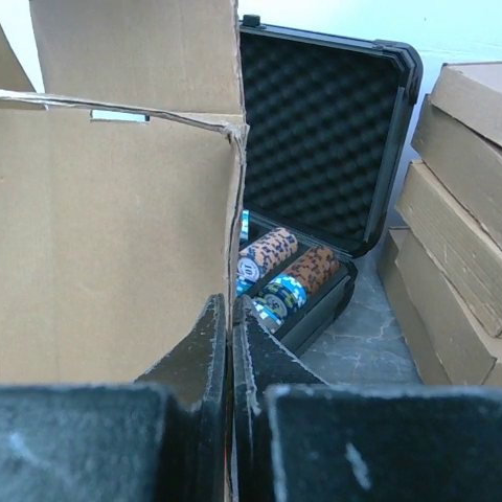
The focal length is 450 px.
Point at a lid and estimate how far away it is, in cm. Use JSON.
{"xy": [331, 86], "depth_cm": 42.8}
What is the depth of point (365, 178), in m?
0.455
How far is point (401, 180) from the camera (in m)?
0.470
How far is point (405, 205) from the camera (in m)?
0.434
